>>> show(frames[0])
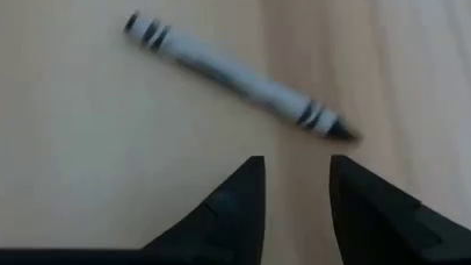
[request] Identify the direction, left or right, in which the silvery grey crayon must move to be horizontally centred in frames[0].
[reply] Right
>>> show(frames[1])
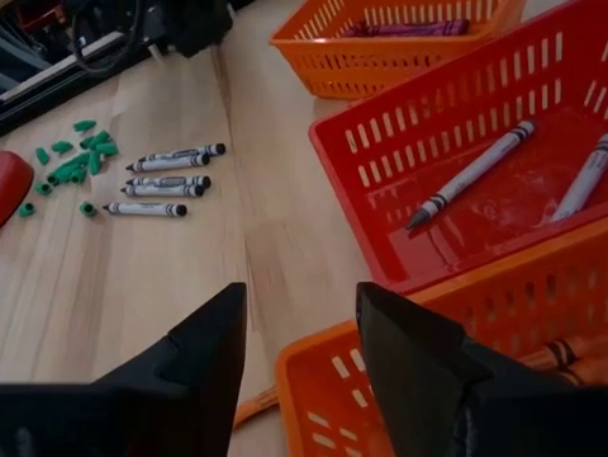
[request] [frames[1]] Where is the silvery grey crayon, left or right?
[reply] Right
